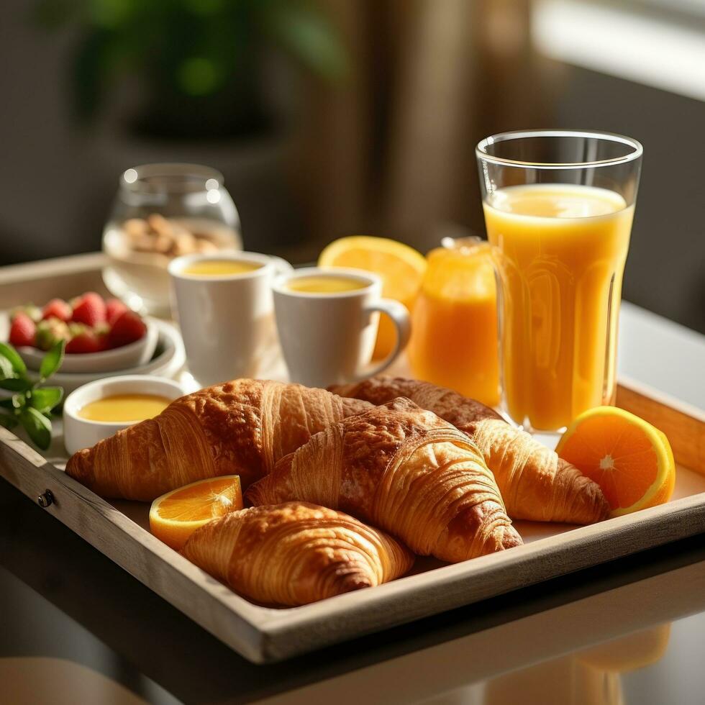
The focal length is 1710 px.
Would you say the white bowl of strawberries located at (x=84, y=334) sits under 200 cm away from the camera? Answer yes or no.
yes
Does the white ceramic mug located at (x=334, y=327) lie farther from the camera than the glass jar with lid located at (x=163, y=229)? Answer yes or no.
no
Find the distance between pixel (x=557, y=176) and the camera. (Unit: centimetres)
88.7 cm
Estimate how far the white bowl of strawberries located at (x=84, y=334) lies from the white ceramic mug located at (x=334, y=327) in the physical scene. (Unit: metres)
0.149 m
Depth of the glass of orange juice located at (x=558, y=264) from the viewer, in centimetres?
89.4 cm
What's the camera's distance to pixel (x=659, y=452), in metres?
0.822 m
